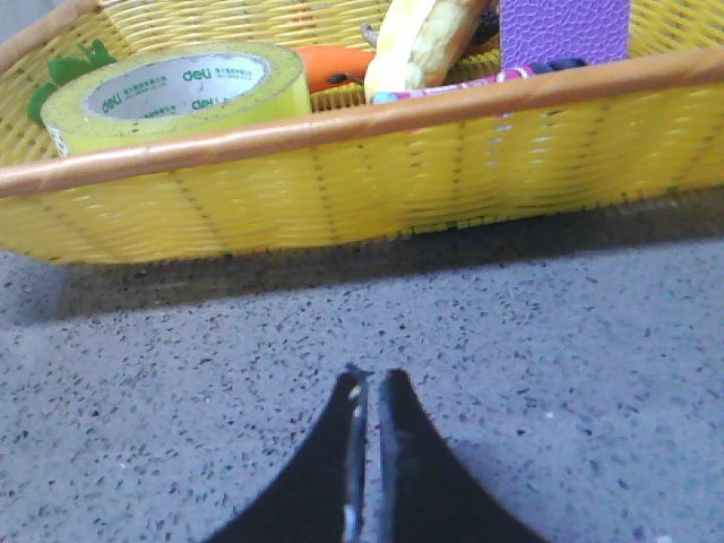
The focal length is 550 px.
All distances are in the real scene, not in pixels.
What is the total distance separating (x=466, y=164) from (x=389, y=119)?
0.117ft

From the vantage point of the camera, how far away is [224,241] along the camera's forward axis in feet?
0.697

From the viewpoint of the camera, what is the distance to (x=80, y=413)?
0.178 m

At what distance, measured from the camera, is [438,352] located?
181 millimetres

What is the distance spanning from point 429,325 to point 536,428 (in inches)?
1.97

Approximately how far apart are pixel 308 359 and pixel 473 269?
0.236ft

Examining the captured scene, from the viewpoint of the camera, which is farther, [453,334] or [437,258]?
[437,258]

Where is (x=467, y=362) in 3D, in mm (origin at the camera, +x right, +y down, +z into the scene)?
(32, 33, 176)

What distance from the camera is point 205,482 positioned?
0.504 ft

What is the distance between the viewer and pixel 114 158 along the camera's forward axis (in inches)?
6.43

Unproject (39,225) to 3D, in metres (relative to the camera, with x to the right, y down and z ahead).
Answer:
(-0.113, -0.012, 0.192)

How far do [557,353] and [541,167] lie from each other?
0.062 metres

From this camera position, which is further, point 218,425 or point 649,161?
point 649,161

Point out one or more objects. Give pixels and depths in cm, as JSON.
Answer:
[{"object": "yellow basket", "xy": [341, 170], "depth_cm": 17.7}, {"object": "tape", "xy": [182, 93], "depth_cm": 28.9}]

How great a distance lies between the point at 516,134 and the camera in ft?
0.562

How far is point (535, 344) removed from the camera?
0.179 meters

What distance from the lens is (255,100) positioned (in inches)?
8.59

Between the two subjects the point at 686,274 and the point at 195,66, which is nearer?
the point at 686,274
